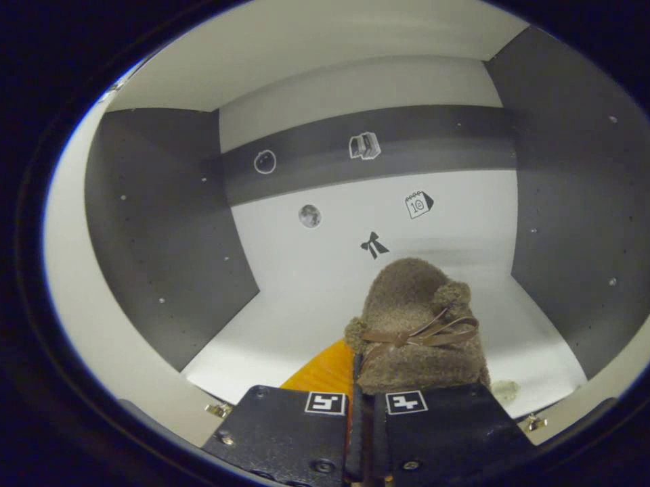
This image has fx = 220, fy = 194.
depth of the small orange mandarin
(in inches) I can't spot any small orange mandarin.
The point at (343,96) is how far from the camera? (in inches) Depth: 10.4 inches.
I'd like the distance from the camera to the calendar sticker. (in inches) The depth is 11.5 inches.
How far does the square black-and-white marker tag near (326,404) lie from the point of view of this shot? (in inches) It's 2.3 inches away.
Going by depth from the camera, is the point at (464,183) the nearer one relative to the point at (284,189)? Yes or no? yes
